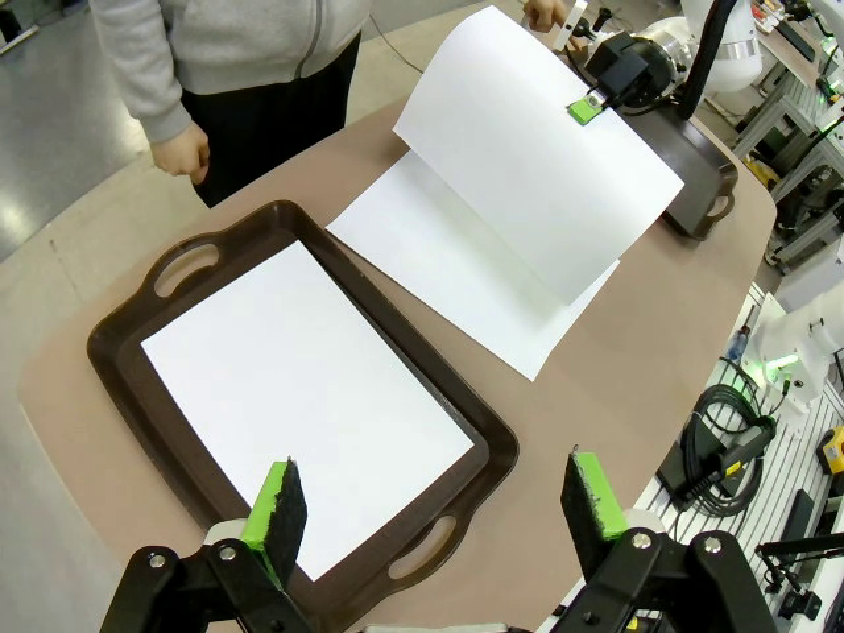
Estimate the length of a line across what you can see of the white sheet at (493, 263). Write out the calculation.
Real size ~ 30.0 cm
Opposite edges: (379, 179), (573, 321)
Apparent size = sqrt((573 - 379)**2 + (321 - 179)**2) = 240 px
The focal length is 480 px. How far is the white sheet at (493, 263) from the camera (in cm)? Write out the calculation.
Distance from the camera = focal length * real size / apparent size = 480 * 30.0 / 240 = 60.0 cm
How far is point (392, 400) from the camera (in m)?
0.477
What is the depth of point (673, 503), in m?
0.644
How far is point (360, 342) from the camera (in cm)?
49.4
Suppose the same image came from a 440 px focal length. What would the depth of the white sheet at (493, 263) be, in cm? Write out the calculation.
Distance from the camera = focal length * real size / apparent size = 440 * 30.0 / 240 = 55.0 cm
